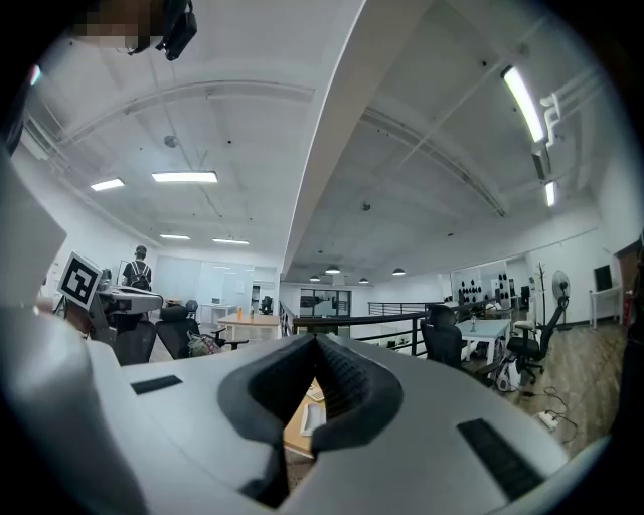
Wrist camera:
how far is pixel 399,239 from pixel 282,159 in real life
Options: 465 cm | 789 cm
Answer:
465 cm
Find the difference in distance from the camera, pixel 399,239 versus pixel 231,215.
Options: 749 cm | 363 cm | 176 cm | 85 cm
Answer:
85 cm
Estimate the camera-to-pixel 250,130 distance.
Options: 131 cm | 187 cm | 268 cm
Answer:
187 cm
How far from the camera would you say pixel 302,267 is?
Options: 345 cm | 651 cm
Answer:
651 cm
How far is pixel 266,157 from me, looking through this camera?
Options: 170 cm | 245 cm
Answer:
245 cm
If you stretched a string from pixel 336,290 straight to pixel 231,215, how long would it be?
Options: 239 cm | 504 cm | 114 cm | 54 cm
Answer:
504 cm
